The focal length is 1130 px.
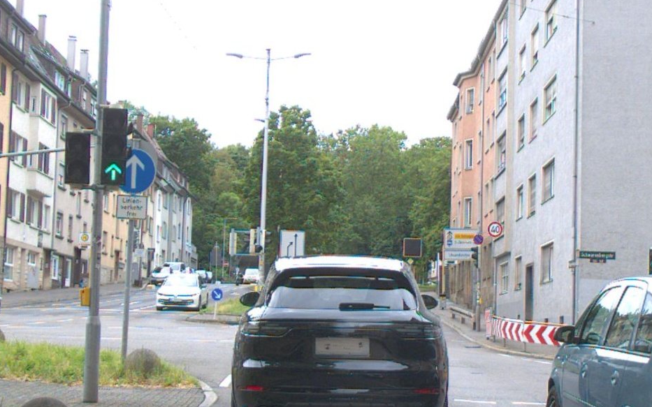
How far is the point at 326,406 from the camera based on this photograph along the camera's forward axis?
924cm

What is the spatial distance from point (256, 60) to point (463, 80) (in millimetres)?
21112

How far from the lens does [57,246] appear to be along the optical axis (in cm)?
7069

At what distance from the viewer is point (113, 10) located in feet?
42.0

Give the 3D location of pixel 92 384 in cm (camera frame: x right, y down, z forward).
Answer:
(-293, 217, 1417)

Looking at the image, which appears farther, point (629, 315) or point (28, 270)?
point (28, 270)

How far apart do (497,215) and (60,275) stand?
32349mm

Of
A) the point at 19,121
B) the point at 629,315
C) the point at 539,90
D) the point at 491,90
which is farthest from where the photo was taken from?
the point at 19,121

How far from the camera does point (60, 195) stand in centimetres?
7133

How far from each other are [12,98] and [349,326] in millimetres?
54378

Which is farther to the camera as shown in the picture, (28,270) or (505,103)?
(28,270)

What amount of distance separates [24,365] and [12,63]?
47472 mm

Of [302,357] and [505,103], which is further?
[505,103]

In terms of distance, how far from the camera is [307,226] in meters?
66.6

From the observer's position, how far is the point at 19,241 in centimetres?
6239

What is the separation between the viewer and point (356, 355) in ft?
30.6

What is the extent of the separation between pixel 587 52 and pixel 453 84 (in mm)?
30940

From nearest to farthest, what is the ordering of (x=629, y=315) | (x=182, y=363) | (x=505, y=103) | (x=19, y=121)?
(x=629, y=315)
(x=182, y=363)
(x=505, y=103)
(x=19, y=121)

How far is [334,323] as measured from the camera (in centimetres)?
933

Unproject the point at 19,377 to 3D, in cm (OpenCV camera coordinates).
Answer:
(-394, 214, 1458)

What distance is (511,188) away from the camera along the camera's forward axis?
155 feet

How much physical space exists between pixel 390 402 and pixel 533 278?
34063 millimetres

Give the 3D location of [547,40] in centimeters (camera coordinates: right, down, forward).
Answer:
(795, -555, 4054)
